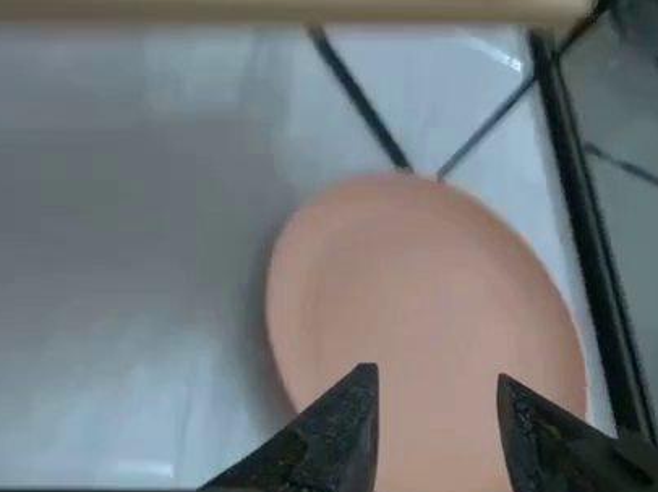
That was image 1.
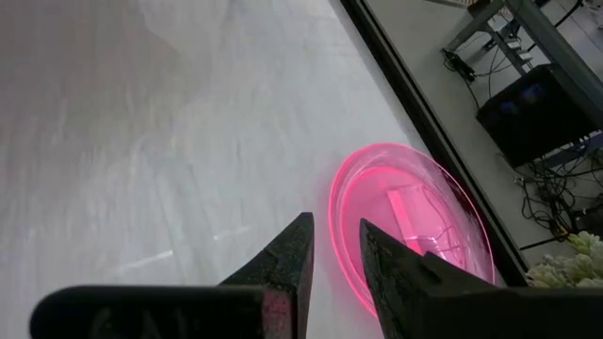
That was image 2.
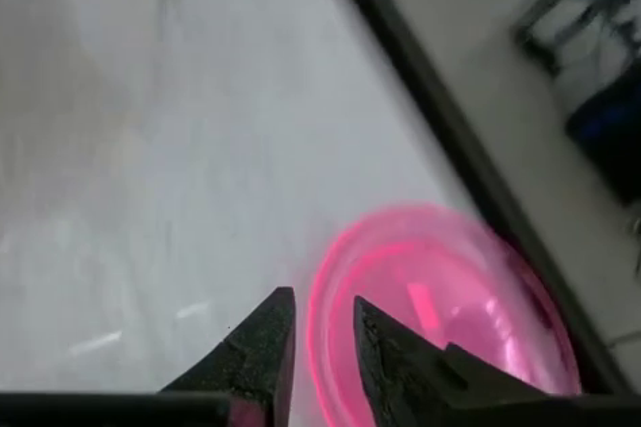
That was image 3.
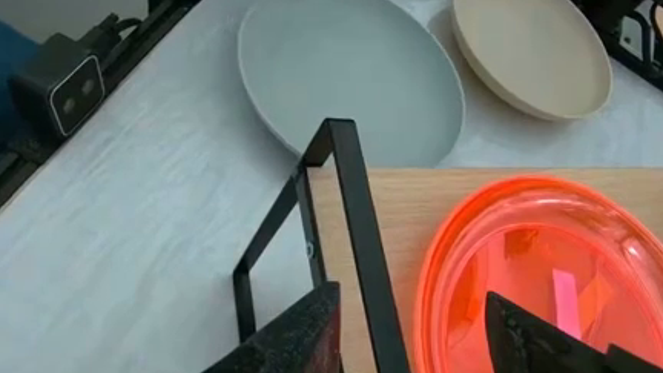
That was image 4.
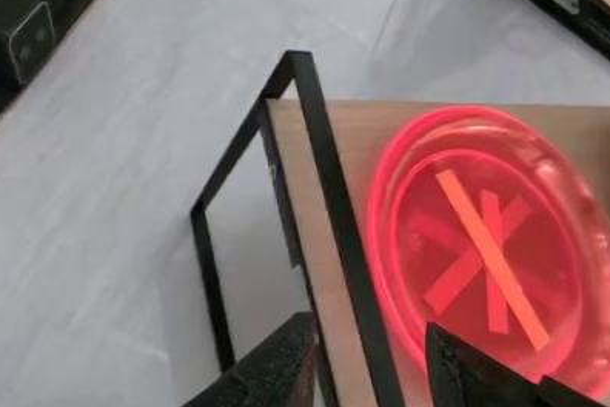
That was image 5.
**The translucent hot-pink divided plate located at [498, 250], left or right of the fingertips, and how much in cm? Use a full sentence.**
The left/right gap between the gripper fingers and the translucent hot-pink divided plate located at [498, 250] measures 8.1 cm right.

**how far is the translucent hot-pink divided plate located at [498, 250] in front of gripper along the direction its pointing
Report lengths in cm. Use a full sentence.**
The forward distance from the fingertips along the gripper's pointing direction to the translucent hot-pink divided plate located at [498, 250] is 13.7 cm.

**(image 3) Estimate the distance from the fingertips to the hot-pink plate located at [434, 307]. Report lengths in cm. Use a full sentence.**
From the fingertips, the distance to the hot-pink plate located at [434, 307] comes to 14.3 cm.

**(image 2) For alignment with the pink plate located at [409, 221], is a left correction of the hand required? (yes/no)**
no

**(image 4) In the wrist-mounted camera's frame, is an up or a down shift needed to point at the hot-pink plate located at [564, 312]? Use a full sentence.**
In image space, the end effector points at the hot-pink plate located at [564, 312] after moving down.

